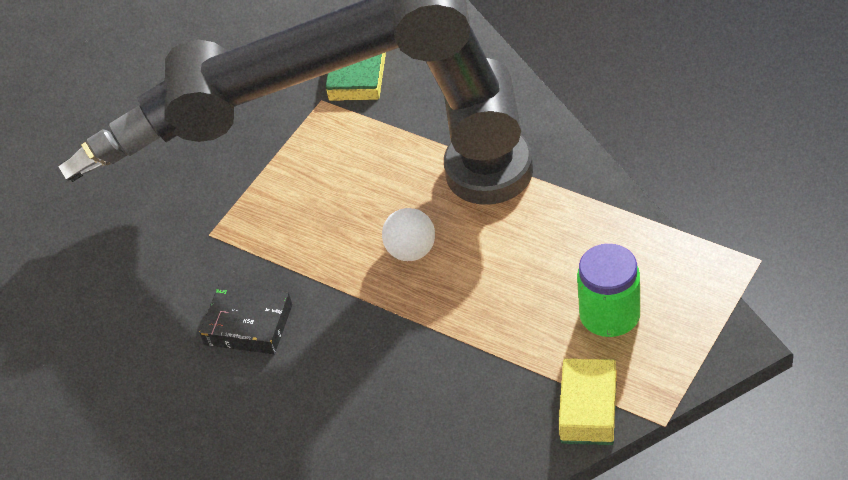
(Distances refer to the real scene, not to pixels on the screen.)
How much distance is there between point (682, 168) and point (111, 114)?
1202 mm

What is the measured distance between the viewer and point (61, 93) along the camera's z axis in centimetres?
229.4

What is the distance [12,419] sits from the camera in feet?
6.356

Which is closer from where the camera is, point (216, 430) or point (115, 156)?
point (216, 430)

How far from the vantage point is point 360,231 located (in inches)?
81.22

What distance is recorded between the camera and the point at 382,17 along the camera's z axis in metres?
1.862

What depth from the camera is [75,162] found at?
2.006m

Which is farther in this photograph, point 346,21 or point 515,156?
point 515,156

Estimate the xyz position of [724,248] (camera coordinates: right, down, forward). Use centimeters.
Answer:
(37.0, 1.0, 197.8)

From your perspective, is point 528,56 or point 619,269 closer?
point 619,269

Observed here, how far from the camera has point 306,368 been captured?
1.936 m

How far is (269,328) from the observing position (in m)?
1.946

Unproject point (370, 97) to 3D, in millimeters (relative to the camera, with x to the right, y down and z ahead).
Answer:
(-74, -196, 2209)

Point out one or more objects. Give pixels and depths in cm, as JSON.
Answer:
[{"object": "ball", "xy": [408, 234], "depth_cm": 197.3}, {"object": "jar", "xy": [609, 290], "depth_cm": 184.1}]

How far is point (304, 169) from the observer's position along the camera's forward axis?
7.033 feet

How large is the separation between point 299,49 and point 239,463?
0.494m

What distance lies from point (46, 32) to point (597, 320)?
0.996m

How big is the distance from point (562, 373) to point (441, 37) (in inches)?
16.16
